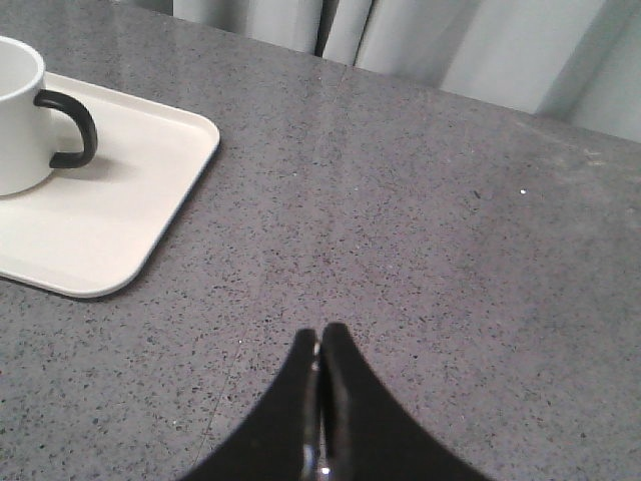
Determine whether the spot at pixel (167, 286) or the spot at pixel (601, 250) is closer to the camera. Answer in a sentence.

In this photo, of the spot at pixel (167, 286) and the spot at pixel (601, 250), the one closer to the camera is the spot at pixel (167, 286).

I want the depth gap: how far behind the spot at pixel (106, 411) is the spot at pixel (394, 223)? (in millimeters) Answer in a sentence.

The depth of the spot at pixel (394, 223) exceeds that of the spot at pixel (106, 411) by 153 millimeters.

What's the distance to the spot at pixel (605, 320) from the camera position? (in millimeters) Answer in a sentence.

The camera sees the spot at pixel (605, 320) at a depth of 405 millimeters.

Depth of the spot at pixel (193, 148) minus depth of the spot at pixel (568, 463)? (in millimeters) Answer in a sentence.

Relative to the camera, the spot at pixel (193, 148) is deeper than the spot at pixel (568, 463) by 141 millimeters.

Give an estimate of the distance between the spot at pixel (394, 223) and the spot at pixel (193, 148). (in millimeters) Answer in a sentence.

The spot at pixel (394, 223) and the spot at pixel (193, 148) are 196 millimeters apart.

